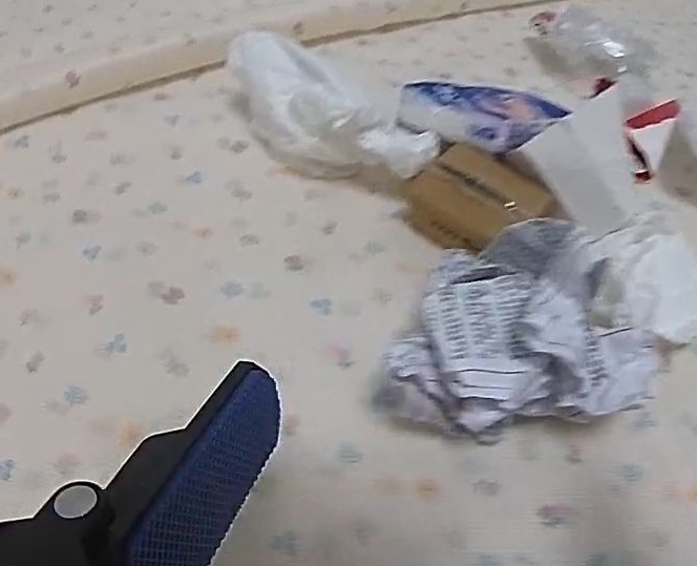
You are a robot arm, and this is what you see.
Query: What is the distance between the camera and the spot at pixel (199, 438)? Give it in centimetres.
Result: 9.6 cm
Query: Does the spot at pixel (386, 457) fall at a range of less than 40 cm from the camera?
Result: yes
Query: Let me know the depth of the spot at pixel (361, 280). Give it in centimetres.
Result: 23.9 cm
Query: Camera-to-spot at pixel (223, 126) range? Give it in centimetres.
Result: 29.1 cm
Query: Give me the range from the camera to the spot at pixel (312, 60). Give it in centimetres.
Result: 25.4 cm
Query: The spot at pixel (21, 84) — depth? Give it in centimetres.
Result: 26.7 cm
